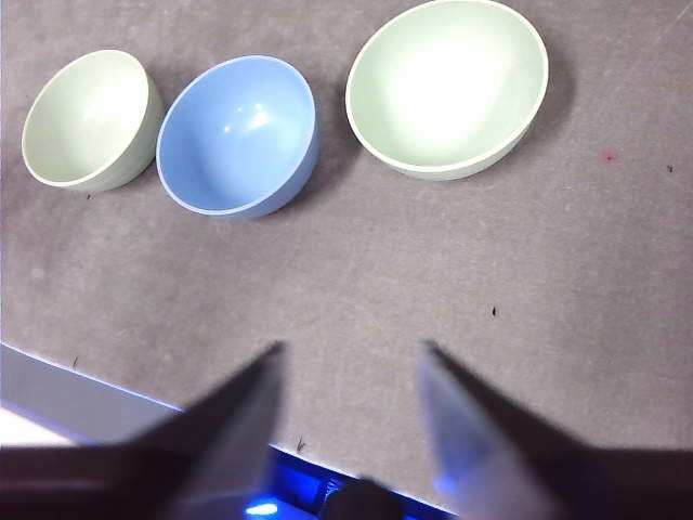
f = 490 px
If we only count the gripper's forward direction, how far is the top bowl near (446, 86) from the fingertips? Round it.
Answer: about 30 cm
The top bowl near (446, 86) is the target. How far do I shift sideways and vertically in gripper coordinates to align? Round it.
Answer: 7 cm to the right, 6 cm up
